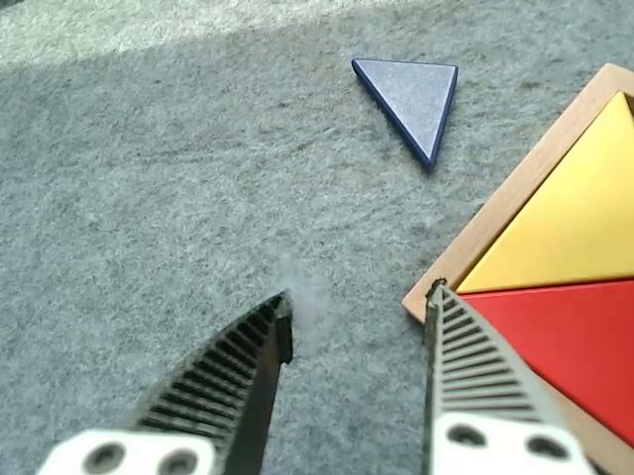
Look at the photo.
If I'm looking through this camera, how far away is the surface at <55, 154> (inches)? about 9.8 in
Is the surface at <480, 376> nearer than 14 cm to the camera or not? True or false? true
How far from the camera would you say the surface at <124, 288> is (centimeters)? about 20.3 cm
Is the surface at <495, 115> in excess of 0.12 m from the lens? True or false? true
